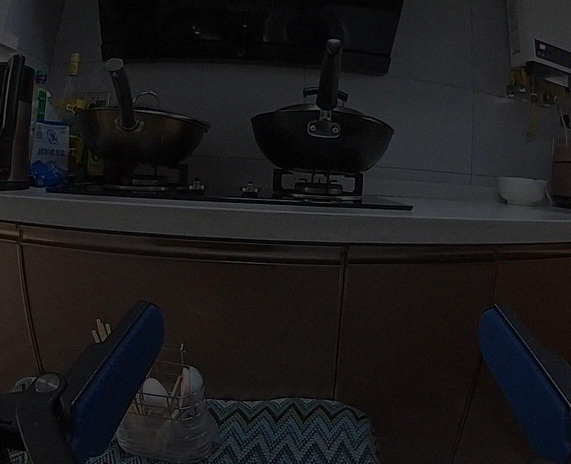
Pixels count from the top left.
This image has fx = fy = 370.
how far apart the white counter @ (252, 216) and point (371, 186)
Roughly 27 inches.
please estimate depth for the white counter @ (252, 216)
Maybe 22 inches.
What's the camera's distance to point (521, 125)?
Roughly 45 inches.
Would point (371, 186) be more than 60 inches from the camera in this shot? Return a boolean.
False
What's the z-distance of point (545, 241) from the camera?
Around 24 inches.
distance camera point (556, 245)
Its depth is about 24 inches.
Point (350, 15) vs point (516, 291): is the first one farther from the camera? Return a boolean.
True
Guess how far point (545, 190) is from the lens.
Around 39 inches.
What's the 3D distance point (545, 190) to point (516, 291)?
That's roughly 24 inches.
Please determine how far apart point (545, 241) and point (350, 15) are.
roughly 30 inches
